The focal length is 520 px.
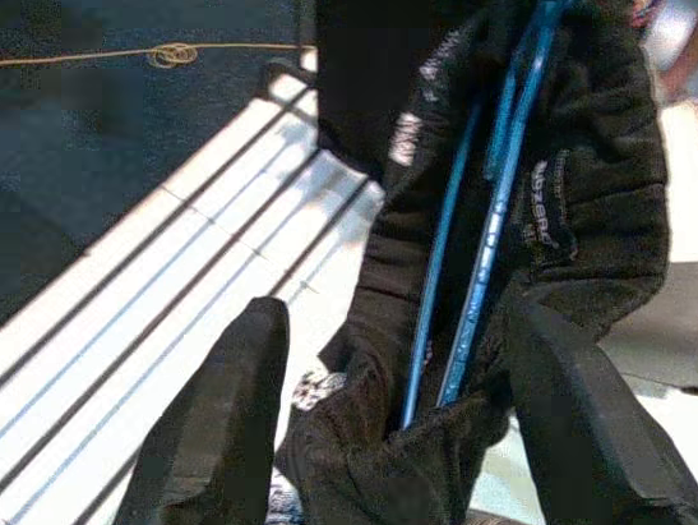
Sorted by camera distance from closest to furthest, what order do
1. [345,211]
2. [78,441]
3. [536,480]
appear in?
[536,480] < [78,441] < [345,211]

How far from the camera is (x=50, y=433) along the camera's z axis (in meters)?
0.783

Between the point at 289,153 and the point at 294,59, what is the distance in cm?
19.5

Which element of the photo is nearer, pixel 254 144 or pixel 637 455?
pixel 637 455

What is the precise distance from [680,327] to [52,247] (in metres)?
0.926

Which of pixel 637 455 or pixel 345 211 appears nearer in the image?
pixel 637 455

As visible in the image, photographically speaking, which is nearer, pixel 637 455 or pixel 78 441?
pixel 637 455

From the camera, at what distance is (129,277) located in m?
0.906

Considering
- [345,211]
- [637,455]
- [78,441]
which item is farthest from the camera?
[345,211]

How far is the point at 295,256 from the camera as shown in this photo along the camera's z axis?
96.6 cm

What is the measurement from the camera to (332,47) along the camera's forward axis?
78.9 cm

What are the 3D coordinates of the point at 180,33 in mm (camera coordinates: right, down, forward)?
(-378, -512, 1146)

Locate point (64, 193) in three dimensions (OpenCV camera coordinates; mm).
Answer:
(-521, -126, 943)

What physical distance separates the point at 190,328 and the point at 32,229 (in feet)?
1.102

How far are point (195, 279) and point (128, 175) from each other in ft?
0.814

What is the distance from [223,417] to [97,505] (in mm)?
836

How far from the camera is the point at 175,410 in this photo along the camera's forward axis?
73 mm

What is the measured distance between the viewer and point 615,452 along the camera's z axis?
0.217 ft

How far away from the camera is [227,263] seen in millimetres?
942

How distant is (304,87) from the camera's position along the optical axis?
1.113 meters

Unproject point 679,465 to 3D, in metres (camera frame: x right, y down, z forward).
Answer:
(0.041, 0.025, 0.065)

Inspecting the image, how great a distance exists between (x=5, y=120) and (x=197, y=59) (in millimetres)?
394

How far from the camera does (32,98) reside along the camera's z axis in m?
1.021
